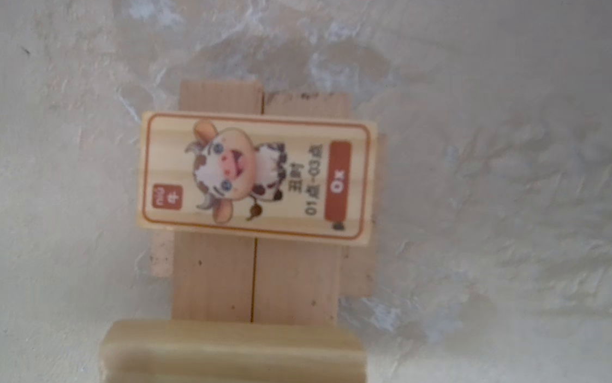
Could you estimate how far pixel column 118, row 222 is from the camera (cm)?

13.1 centimetres.

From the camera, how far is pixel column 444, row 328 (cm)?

14.1 centimetres.

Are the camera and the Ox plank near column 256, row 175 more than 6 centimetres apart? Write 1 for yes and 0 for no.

1

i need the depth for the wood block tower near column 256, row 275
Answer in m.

0.105 metres.

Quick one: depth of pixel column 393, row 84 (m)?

0.143 metres.

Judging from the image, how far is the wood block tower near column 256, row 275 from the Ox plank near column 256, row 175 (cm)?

3.0 centimetres.

